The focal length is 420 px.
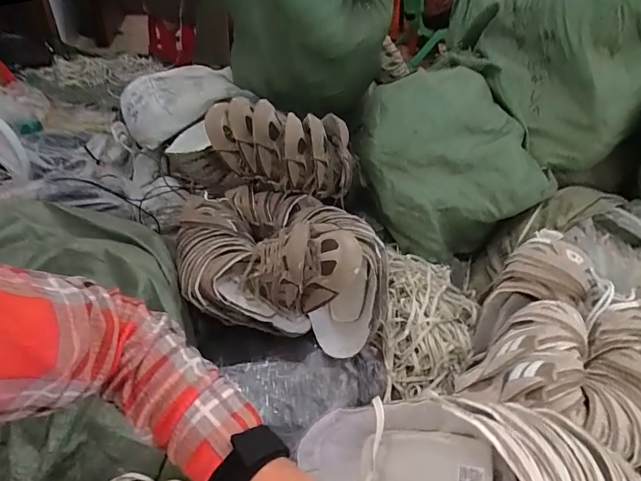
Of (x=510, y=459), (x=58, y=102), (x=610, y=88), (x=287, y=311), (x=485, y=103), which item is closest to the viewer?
(x=510, y=459)

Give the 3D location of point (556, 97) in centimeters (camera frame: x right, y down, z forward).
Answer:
(70.7, -42.7, 124.6)

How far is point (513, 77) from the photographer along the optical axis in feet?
4.148

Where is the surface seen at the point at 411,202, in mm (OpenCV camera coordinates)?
(227, -95, 1039)

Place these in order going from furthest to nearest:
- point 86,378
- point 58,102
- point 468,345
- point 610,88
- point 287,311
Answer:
point 58,102 → point 610,88 → point 468,345 → point 287,311 → point 86,378

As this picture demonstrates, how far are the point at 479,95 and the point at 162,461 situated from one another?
109.8 centimetres

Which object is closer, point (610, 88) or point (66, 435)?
point (66, 435)

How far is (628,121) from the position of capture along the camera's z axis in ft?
3.954

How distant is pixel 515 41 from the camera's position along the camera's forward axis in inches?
50.35

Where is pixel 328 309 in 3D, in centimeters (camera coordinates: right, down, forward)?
(1.7, 13.6, 81.8)

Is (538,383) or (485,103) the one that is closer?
(538,383)

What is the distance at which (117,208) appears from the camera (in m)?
1.103

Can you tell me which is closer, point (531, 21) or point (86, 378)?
point (86, 378)

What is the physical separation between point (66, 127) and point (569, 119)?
1744mm

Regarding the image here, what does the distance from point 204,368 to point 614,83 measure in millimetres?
1443

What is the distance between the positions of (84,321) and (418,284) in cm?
74.5

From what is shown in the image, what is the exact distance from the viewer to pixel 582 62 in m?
1.246

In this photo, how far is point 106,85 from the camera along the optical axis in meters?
1.855

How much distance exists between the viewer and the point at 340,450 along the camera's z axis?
0.471 m

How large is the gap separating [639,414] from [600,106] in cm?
91.6

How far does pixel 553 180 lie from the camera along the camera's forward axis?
1.175 meters

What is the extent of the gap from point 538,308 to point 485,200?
14.38 inches

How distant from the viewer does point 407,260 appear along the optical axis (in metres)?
0.997
